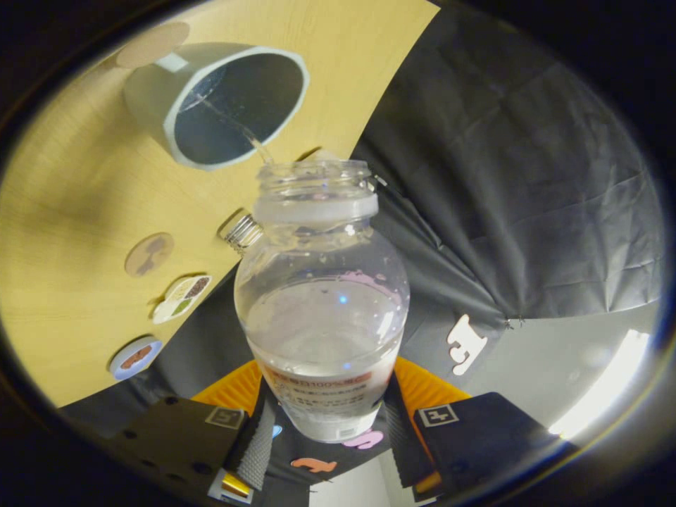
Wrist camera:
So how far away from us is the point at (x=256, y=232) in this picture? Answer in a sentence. The point at (x=256, y=232) is at a depth of 43.1cm.
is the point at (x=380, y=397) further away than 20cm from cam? Nope.
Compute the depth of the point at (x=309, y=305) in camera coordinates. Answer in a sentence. The point at (x=309, y=305) has a depth from the camera of 7.0cm.
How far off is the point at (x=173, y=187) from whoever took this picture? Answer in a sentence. The image puts the point at (x=173, y=187) at a depth of 19.5cm.
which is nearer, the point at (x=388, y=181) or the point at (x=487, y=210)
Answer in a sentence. The nearer to the camera, of the point at (x=388, y=181) and the point at (x=487, y=210), is the point at (x=487, y=210).
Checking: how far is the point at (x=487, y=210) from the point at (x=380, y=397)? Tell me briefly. Straight-line distance, the point at (x=487, y=210) to the point at (x=380, y=397): 95.0cm.
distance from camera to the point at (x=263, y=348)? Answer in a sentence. From where the picture was taken, the point at (x=263, y=348) is about 7.3cm away.
